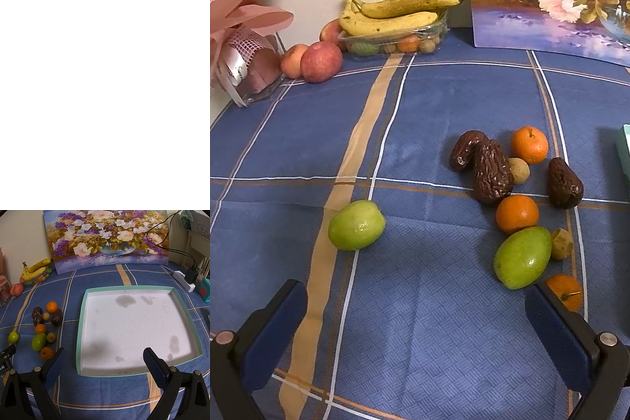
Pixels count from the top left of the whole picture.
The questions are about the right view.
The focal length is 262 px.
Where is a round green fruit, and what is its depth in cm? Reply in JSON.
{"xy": [357, 225], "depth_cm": 20.9}
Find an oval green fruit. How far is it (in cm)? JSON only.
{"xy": [522, 257], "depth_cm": 17.0}
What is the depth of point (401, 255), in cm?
22.1
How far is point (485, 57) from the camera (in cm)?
35.4
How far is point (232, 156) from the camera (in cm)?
34.9
